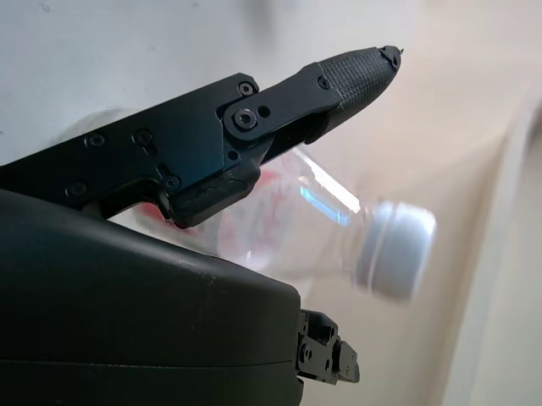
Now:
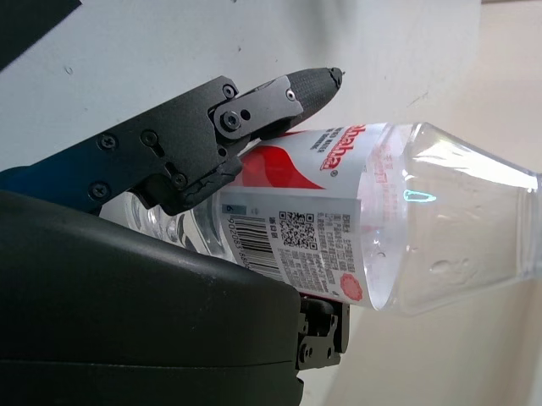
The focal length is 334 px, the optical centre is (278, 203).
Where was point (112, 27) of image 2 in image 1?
out of view
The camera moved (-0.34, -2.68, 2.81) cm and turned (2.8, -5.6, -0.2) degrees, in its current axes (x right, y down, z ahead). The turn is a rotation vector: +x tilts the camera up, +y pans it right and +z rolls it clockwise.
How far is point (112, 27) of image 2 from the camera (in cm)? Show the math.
Match in image 1: out of view, so can't triangulate
Depth by eye: about 14.9 cm
